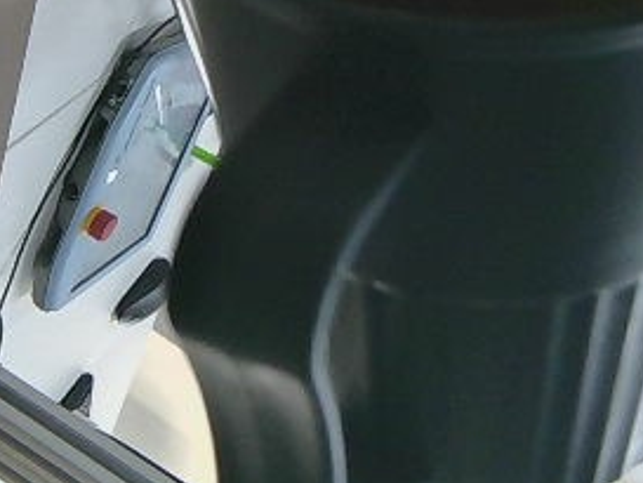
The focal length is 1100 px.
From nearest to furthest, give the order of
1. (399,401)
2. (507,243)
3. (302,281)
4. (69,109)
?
(302,281) → (507,243) → (399,401) → (69,109)

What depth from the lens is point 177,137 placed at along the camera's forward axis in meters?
1.13

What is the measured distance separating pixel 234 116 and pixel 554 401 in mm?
56

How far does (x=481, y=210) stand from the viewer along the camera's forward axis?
0.393 ft

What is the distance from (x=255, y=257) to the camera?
0.10 meters

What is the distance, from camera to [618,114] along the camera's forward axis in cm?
11.2

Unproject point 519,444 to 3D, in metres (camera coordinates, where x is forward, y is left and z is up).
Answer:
(0.149, -0.027, -0.027)

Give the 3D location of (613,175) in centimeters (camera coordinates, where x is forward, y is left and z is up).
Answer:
(11.8, -3.2, 0.7)

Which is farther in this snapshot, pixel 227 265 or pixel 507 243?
pixel 507 243

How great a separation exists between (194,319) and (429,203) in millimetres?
31

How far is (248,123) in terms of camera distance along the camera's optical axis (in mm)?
122

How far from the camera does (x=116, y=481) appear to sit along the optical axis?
2.198 feet

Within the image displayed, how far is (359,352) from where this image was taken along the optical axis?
143 millimetres

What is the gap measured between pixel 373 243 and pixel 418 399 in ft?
0.10

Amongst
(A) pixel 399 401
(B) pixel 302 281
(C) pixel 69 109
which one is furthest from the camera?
(C) pixel 69 109

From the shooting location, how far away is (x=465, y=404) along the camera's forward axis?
0.474 ft

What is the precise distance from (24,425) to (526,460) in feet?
1.87

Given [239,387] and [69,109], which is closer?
[239,387]

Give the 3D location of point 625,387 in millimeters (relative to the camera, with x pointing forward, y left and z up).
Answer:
(147, -41, -19)

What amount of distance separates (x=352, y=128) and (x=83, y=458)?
600 mm

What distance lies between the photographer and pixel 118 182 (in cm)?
104.2

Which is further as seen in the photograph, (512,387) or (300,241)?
(512,387)

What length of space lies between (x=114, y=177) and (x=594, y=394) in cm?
91.3
